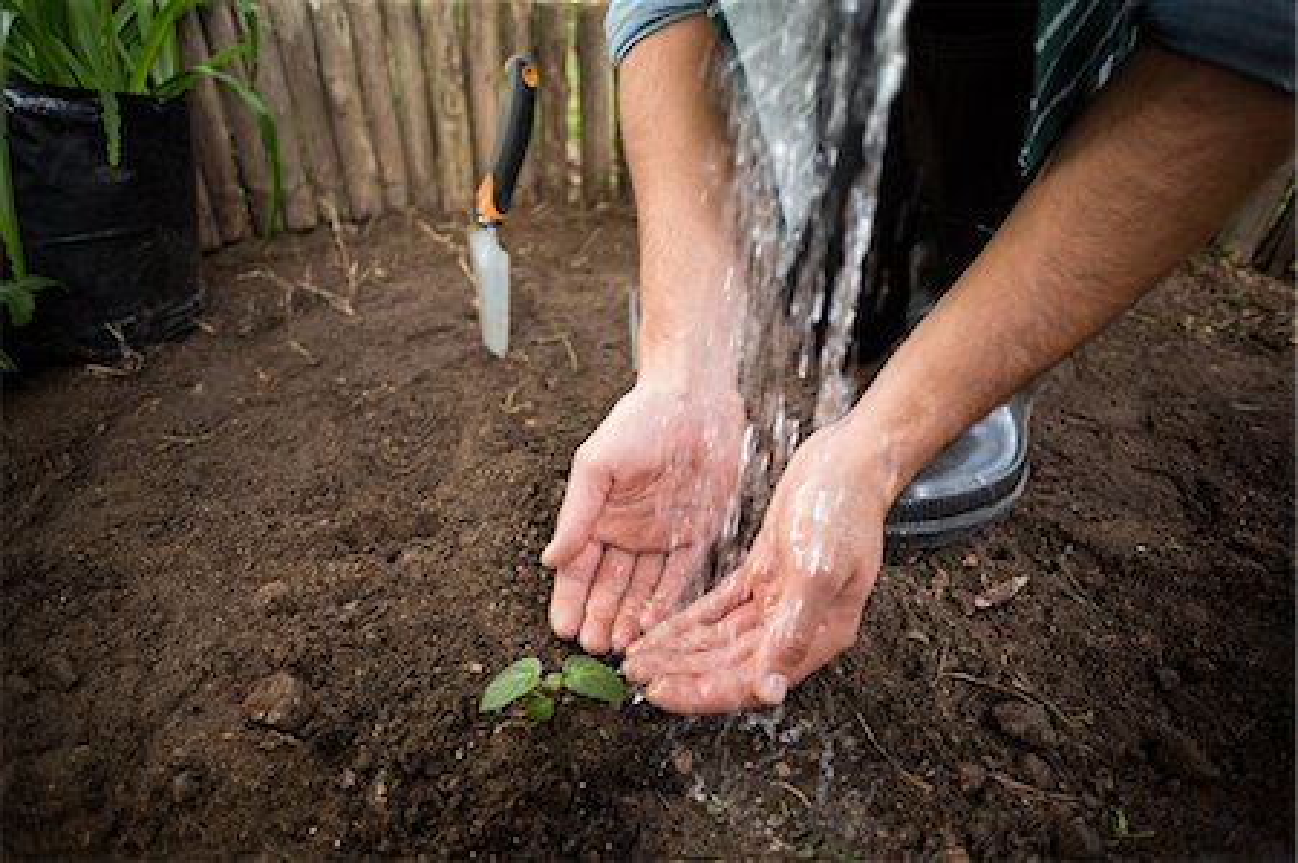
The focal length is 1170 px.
If I'm looking through this camera, how far away is the garden trowel?
A. 166.7 in
B. 100.8 in
C. 36.9 in
D. 60.9 in
Answer: C. 36.9 in
